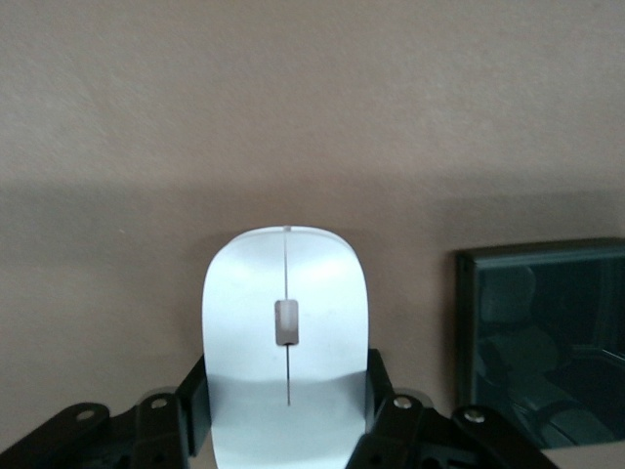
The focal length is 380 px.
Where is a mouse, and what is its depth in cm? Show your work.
Location: (285, 307)
Edge pixels: (204, 347), (367, 347)
Size in pixels = 367 - 204 = 163 px
True size ≈ 5.3 cm
Depth = focal length · true size / size in pixels = 380 · 5.3 / 163 = 12.4 cm
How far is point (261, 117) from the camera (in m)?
0.133
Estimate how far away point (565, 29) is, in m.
0.132
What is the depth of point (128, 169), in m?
0.133
